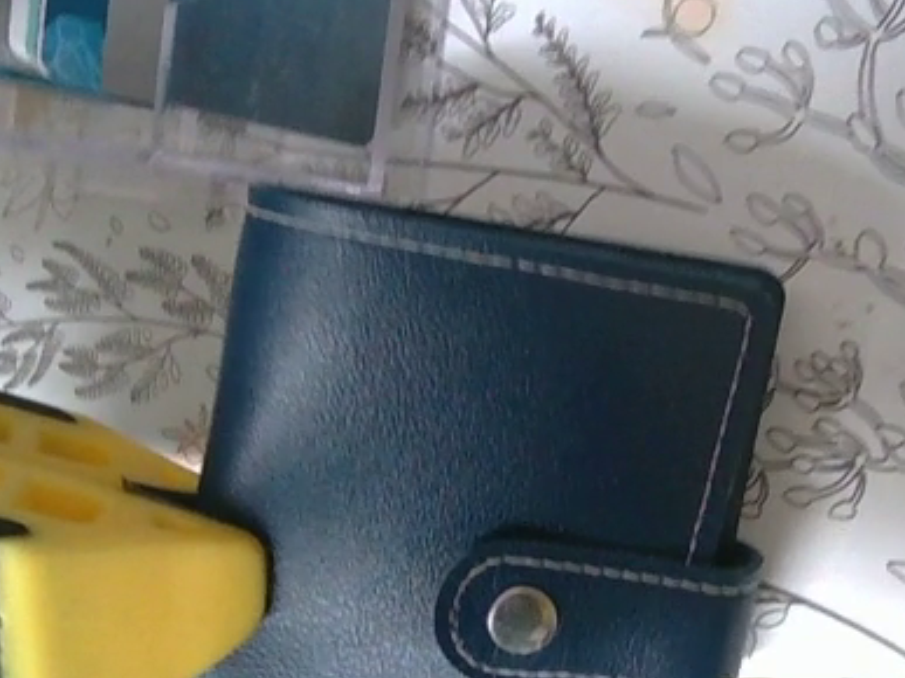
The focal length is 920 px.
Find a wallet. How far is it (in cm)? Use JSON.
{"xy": [485, 426], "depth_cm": 12.6}
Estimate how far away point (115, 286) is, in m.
0.204
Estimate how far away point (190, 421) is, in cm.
19.5
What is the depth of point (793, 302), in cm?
14.0
